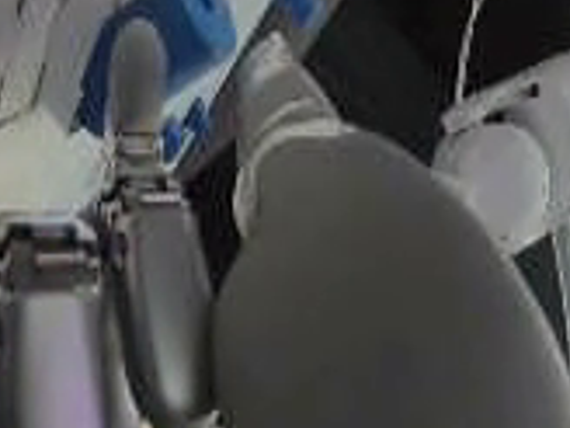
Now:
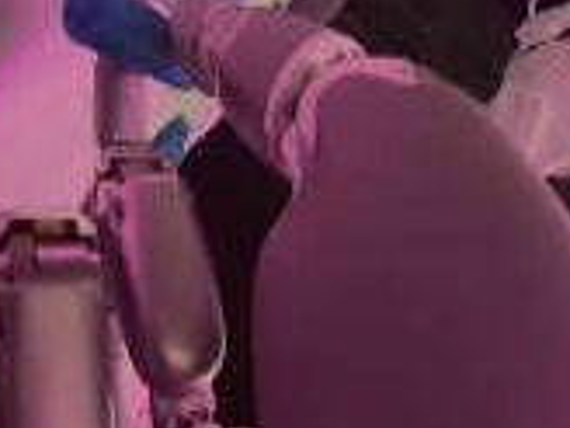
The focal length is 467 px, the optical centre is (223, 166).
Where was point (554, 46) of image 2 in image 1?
[482, 129]
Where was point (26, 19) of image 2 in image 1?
out of view
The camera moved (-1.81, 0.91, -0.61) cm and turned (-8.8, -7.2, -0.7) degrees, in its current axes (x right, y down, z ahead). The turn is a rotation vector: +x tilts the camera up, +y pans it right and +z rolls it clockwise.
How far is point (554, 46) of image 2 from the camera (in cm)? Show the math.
Same point in image 1: (482, 129)
Lens distortion: too large to triangulate
Depth by eye: about 30.7 cm
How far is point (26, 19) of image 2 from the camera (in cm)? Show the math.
Same point in image 1: out of view, so can't triangulate
Depth by eye: about 13.0 cm
